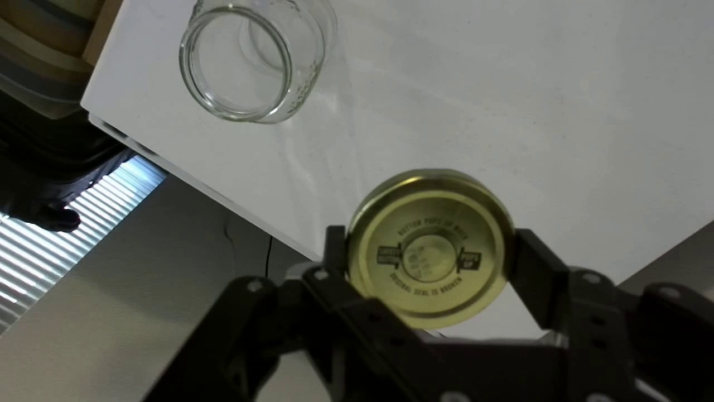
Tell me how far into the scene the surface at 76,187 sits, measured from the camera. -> 29 inches.
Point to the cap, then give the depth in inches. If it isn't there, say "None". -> 430,254, 6 inches
